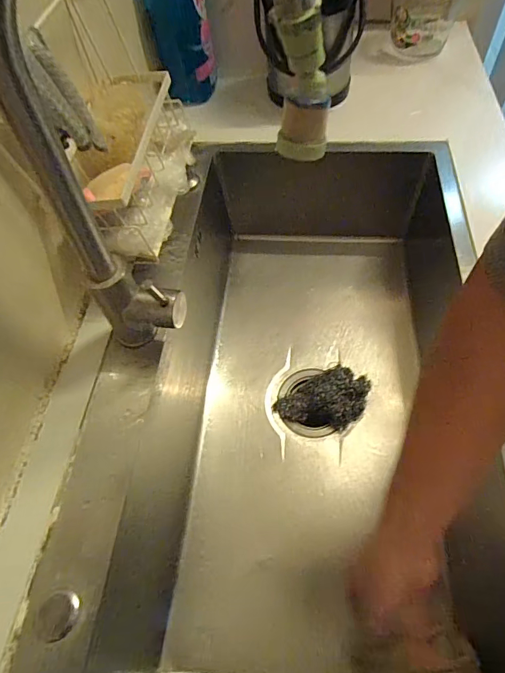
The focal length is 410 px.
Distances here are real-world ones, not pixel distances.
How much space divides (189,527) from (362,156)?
0.60m

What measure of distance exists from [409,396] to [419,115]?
572mm

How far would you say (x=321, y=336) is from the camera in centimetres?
68.7

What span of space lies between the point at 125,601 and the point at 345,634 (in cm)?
27.5

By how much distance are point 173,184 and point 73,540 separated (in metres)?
0.40

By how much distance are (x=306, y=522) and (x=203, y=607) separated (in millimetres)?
157

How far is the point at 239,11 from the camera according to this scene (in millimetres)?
693

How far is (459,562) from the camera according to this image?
371 mm

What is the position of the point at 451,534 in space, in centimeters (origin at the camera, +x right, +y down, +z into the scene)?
(18.7, 18.3, 37.7)

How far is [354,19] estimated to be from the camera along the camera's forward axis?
0.60 meters

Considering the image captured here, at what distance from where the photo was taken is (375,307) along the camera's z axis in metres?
0.70

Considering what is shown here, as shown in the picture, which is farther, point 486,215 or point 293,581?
point 486,215

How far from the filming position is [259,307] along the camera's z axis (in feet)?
2.35

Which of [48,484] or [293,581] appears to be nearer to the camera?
[48,484]

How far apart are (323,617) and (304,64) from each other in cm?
56.5

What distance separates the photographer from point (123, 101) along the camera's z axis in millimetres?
474

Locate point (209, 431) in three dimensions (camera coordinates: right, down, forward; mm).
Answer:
(-60, 138, 612)

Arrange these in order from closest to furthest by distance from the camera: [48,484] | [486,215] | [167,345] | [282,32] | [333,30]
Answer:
[282,32] → [48,484] → [167,345] → [333,30] → [486,215]

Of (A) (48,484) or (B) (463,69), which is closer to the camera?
(A) (48,484)

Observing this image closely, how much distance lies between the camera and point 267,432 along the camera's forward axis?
0.61 m

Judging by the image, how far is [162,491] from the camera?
609mm

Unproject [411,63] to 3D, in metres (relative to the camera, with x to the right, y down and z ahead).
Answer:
(0.305, -0.520, 0.731)

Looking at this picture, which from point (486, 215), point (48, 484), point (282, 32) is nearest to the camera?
point (282, 32)
